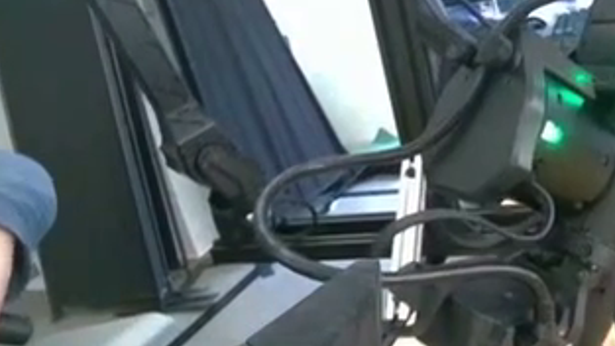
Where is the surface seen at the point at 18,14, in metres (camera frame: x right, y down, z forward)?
(-1.037, -0.585, 2.618)

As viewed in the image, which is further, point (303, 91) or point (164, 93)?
point (303, 91)

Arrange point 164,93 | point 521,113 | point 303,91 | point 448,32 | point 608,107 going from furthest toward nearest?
point 303,91
point 164,93
point 448,32
point 608,107
point 521,113

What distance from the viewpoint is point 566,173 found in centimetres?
26.5

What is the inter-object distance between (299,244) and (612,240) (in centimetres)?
45.5

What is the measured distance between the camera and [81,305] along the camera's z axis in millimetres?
2889

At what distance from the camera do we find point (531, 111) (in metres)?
0.239

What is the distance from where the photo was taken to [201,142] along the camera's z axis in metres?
0.710

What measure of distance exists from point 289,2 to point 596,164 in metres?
3.139

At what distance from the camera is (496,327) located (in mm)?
253

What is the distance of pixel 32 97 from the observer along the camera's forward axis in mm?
2696

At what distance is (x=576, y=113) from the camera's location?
0.263 m

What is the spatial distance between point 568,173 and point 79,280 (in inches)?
110.88

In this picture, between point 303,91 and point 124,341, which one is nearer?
point 124,341

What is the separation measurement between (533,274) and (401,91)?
319mm

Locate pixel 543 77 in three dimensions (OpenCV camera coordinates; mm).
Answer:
(98, -40, 252)

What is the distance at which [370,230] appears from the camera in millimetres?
688

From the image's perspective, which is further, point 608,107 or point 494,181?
point 608,107

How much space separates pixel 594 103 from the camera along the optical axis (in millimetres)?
271

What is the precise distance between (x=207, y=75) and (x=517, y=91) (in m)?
2.436

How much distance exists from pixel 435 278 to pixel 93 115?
8.197ft

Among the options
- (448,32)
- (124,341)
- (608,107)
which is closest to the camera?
(608,107)

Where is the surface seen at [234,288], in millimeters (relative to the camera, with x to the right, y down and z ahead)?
(-276, 466, 2702)
